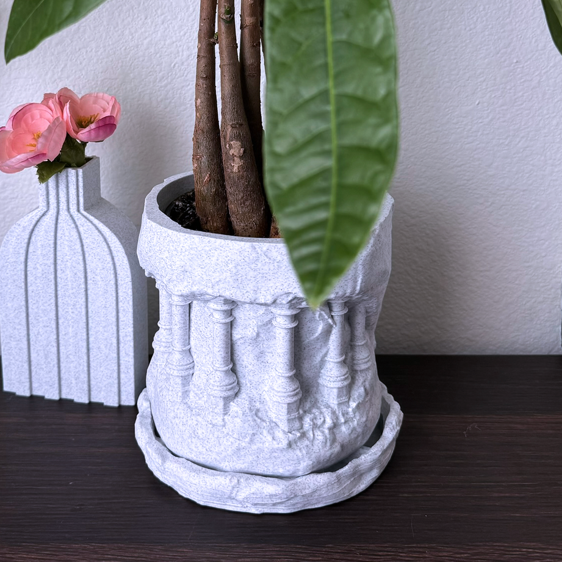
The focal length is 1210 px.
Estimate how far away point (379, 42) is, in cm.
46.7
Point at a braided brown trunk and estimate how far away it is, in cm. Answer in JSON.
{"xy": [230, 90], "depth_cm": 64.6}
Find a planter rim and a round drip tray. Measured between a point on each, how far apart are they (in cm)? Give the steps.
Planter rim: at (240, 257), depth: about 61.5 cm
Round drip tray: at (270, 486), depth: about 62.9 cm
Offset across the image: about 12.1 cm
Depth offset = 62.9 - 61.5 = 1.4 cm
Distance = sqrt(offset across the image^2 + depth offset^2) = sqrt(12.1^2 + 1.4^2) = 12.2 cm
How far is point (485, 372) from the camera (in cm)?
78.0
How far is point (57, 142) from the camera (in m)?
0.699
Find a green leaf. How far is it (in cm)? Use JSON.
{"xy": [327, 78], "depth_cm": 46.7}
